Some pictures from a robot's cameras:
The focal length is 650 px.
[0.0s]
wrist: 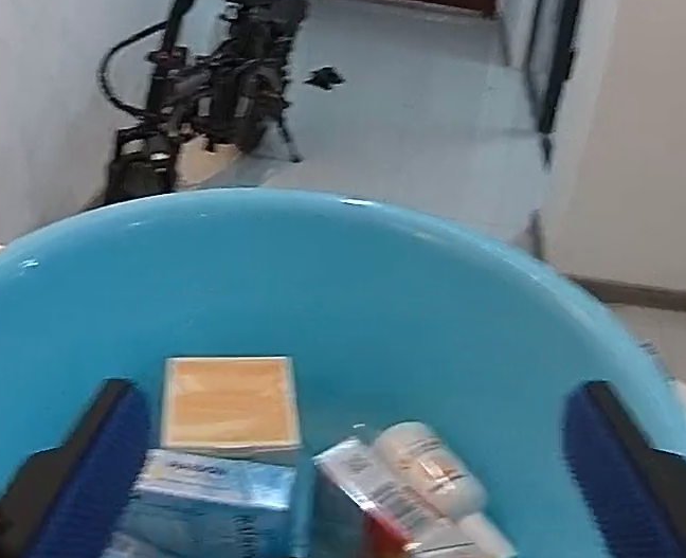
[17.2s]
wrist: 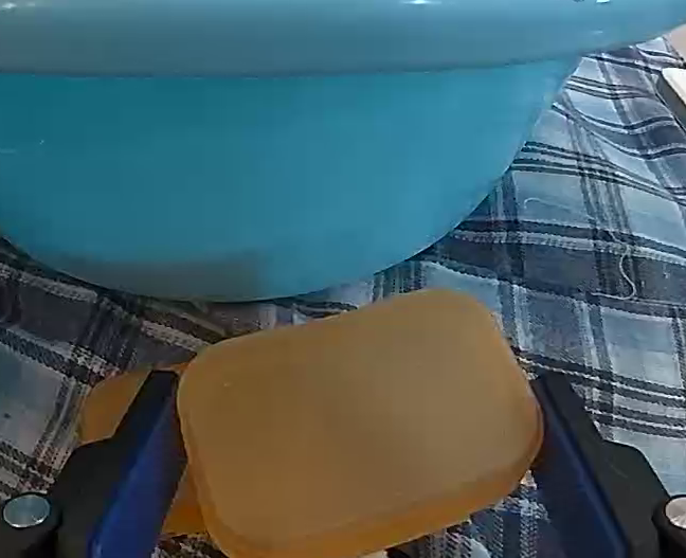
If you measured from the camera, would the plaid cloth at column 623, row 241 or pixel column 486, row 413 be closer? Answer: pixel column 486, row 413
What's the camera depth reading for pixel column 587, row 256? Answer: roughly 0.21m
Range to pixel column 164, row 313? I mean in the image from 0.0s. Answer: roughly 0.32m
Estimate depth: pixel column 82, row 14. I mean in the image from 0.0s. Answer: roughly 1.42m
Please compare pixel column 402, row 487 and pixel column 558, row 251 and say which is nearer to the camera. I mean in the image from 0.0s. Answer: pixel column 402, row 487
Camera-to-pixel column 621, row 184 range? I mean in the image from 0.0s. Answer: roughly 1.41m
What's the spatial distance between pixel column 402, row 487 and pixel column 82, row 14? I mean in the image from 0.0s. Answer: roughly 1.52m
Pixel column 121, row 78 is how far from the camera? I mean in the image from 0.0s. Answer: roughly 1.66m
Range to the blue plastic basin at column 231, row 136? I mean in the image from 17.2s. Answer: roughly 0.12m
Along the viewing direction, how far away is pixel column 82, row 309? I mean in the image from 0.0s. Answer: roughly 0.29m
